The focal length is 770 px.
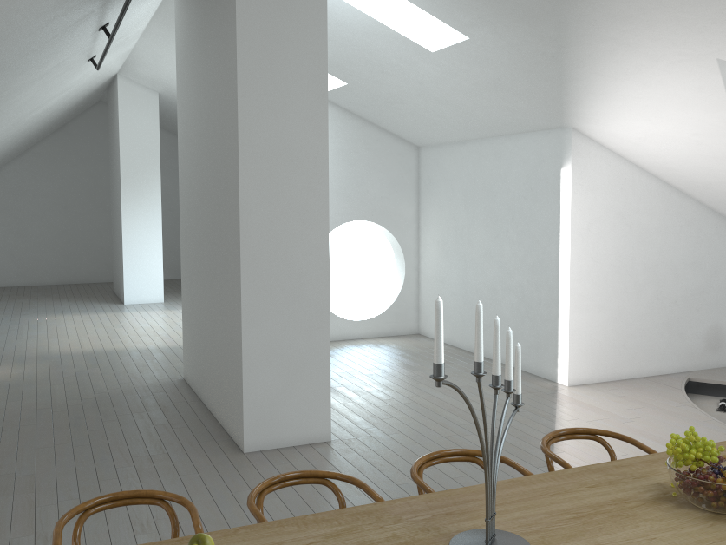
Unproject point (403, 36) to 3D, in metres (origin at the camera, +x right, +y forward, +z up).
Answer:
(0.37, 6.94, 2.15)

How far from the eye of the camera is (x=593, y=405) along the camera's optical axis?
23.3 feet

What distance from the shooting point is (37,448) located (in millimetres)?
6022

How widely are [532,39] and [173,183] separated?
13525 mm

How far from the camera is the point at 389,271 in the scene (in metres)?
25.3

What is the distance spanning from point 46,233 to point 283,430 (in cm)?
1315

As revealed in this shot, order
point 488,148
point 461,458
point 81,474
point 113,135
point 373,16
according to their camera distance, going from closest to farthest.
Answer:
point 461,458 < point 81,474 < point 373,16 < point 488,148 < point 113,135

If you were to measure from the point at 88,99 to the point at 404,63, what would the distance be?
31.1ft

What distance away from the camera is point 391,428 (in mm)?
6452

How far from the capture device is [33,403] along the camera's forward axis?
24.1ft

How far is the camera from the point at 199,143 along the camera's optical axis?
701cm

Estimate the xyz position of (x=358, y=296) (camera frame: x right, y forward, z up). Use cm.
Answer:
(-8, 1504, -46)

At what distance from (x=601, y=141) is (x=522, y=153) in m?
0.97

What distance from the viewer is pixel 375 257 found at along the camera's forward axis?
18.1 m

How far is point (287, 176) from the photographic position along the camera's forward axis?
581 cm

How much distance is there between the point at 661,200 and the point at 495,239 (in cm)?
187

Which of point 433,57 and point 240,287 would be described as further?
point 433,57

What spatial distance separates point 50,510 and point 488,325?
5.60m

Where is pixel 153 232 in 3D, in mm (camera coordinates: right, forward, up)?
(-3851, 14162, 742)

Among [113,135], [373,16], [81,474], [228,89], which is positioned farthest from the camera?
[113,135]

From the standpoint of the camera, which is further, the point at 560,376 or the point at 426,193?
the point at 426,193

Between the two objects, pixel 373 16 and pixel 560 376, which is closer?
pixel 373 16

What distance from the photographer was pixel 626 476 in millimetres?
3096
